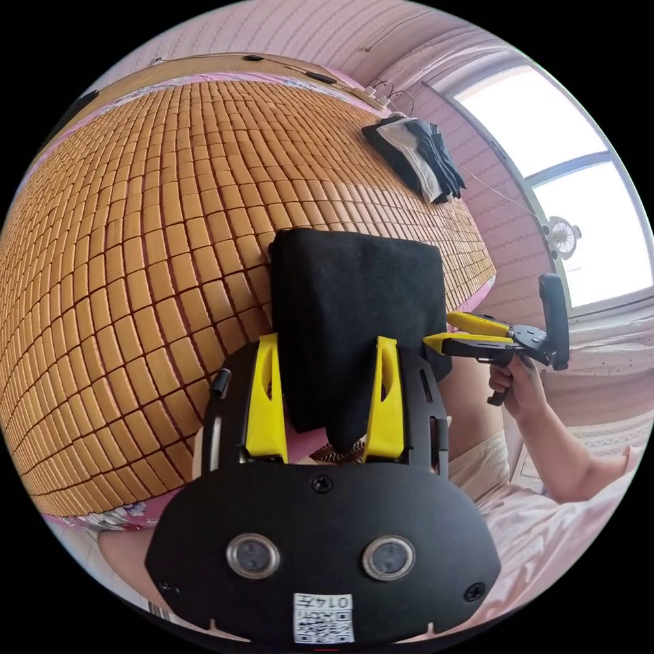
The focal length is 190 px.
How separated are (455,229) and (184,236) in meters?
0.746

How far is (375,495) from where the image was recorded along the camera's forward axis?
4.2cm

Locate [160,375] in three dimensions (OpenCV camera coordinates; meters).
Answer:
(-0.156, 0.039, 0.134)

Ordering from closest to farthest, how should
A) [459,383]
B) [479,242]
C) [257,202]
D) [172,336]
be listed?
[172,336] < [257,202] < [459,383] < [479,242]

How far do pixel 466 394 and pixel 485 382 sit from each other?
0.055 meters

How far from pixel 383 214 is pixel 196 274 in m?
0.329

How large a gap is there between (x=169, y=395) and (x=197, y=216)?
7.71 inches

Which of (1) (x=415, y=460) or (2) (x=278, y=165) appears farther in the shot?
(2) (x=278, y=165)

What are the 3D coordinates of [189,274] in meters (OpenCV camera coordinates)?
(-0.142, -0.060, 0.160)

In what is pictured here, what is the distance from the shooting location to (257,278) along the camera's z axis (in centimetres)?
19.4

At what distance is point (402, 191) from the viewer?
38.0cm

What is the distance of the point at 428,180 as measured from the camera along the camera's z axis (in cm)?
38.0

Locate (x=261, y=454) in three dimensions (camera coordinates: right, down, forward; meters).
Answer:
(-0.024, 0.044, 0.059)

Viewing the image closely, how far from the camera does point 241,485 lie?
0.043m

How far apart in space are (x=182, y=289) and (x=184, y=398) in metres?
0.105

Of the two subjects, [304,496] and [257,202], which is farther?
[257,202]

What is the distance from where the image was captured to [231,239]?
7.31 inches

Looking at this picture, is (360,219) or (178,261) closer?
(178,261)

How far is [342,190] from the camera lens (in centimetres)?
27.5

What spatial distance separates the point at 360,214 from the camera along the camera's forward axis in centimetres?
28.7

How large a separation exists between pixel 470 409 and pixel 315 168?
1.692 ft

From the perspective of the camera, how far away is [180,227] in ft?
0.514

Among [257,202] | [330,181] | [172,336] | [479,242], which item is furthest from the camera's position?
[479,242]
